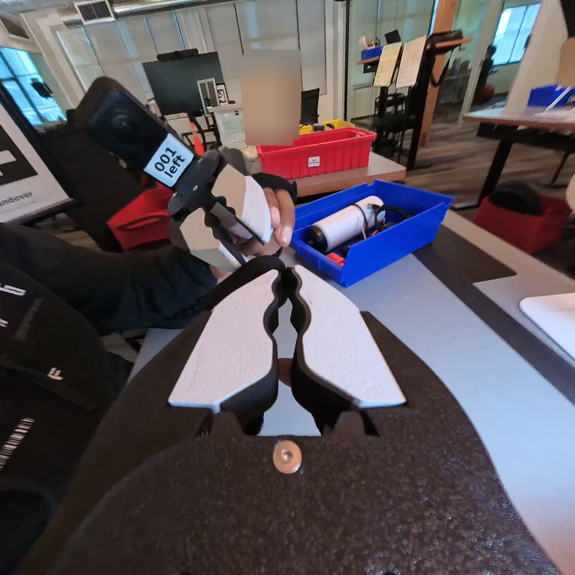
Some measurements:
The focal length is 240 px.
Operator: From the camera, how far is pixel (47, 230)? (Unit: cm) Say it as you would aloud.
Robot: Three hundred six centimetres
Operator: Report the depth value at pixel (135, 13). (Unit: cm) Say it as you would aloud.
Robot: Four hundred fifty-two centimetres
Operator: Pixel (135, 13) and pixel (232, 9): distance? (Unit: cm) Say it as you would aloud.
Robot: One hundred eighty-four centimetres
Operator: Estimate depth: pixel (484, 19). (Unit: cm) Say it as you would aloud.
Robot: Three hundred ninety-seven centimetres
